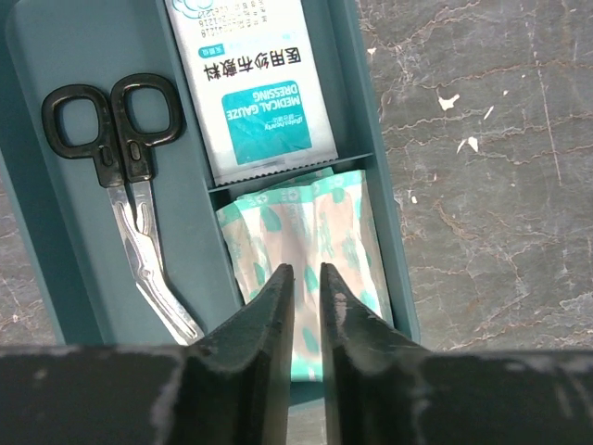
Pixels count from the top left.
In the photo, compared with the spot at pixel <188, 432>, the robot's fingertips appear higher.
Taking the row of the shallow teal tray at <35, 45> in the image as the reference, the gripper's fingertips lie below it.
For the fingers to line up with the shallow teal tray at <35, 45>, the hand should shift 12.2 cm to the left.
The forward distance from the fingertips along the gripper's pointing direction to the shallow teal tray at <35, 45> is 9.6 cm.
